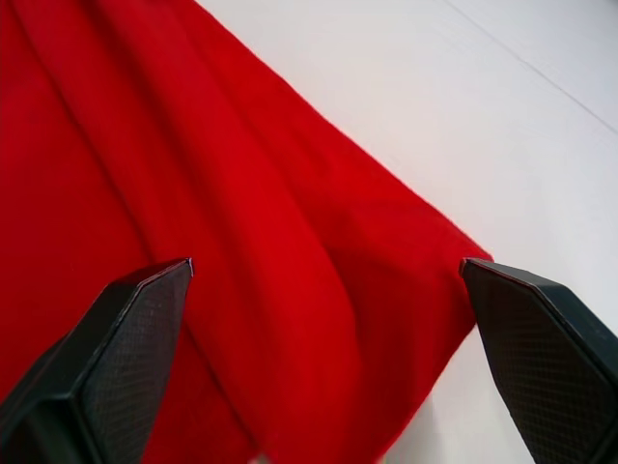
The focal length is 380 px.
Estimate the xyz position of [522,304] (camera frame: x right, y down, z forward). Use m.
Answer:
(0.042, 0.015, 0.074)

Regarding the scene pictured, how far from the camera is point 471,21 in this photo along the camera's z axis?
23.3 centimetres

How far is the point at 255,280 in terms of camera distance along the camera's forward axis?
0.343 feet

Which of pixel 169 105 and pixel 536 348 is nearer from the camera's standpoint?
pixel 536 348

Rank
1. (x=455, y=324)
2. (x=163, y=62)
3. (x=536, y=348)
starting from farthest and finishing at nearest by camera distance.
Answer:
(x=163, y=62) → (x=455, y=324) → (x=536, y=348)

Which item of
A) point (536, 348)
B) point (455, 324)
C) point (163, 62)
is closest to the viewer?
point (536, 348)

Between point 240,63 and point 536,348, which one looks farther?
point 240,63

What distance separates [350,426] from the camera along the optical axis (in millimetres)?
92

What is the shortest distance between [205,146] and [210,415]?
0.262 ft

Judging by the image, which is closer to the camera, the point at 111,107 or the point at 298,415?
the point at 298,415

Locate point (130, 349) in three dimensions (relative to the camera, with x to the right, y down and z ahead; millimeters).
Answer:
(-31, 21, 65)

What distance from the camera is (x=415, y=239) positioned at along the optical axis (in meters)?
0.115

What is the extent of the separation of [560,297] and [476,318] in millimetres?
24

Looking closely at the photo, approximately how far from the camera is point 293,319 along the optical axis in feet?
0.332

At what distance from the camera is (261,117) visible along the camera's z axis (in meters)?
0.143

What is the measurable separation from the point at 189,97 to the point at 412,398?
0.387ft

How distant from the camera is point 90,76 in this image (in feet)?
0.452

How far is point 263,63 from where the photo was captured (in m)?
0.162

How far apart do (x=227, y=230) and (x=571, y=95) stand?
0.698 feet

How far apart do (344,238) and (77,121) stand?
0.338 ft

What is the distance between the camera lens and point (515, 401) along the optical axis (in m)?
0.076

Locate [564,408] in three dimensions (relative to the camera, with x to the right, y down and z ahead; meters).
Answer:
(0.043, 0.030, 0.062)

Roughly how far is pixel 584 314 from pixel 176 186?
110mm
